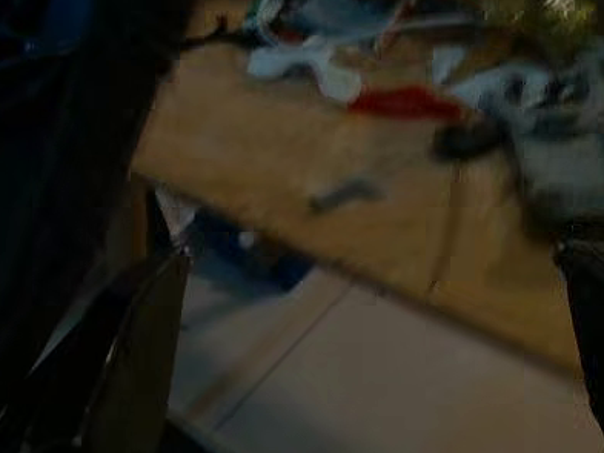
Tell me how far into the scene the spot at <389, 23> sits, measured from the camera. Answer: 42.8 cm
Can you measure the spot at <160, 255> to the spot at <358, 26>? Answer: 37.4 cm
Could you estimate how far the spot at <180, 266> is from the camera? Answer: 10.1 cm
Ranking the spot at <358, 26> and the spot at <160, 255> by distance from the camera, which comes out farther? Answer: the spot at <358, 26>
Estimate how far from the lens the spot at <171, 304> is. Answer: 10.2 cm
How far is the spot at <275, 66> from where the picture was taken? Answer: 43.1 cm
